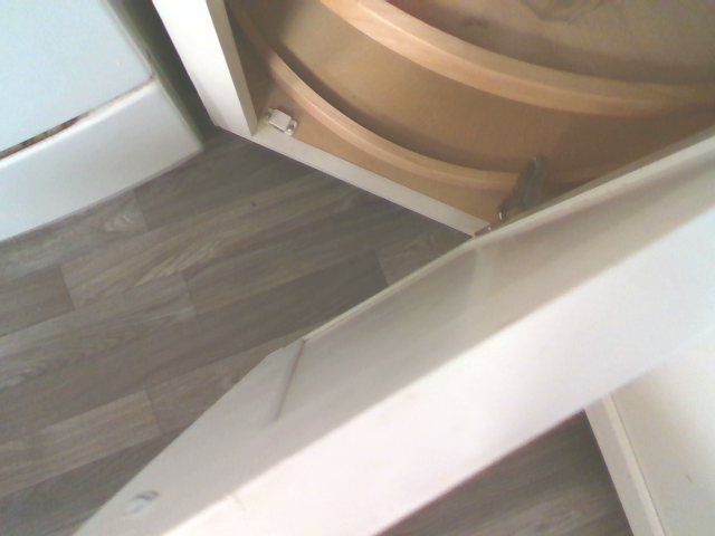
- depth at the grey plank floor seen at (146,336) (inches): 35.9
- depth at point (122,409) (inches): 35.7
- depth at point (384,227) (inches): 36.9
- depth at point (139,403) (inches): 35.8
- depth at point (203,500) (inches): 5.0
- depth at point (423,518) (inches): 36.4
